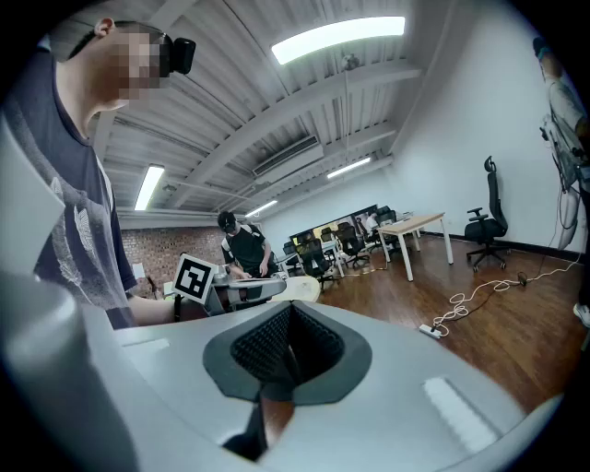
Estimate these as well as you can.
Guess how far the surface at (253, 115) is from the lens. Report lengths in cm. It's about 170.6 centimeters away.
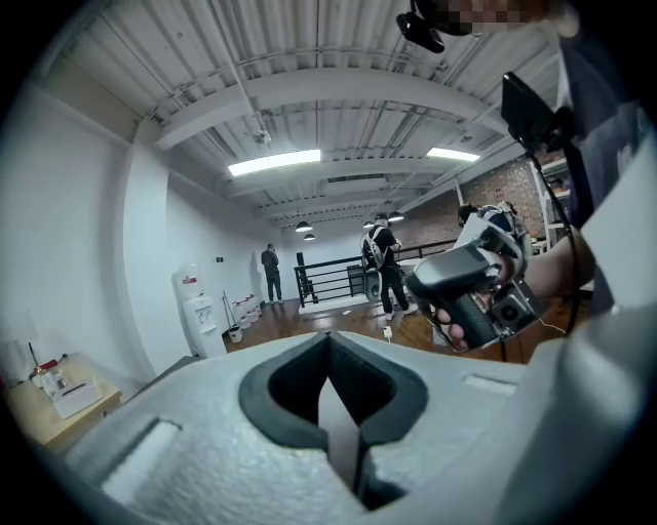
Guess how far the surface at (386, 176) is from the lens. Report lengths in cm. It's about 351.2 centimeters away.
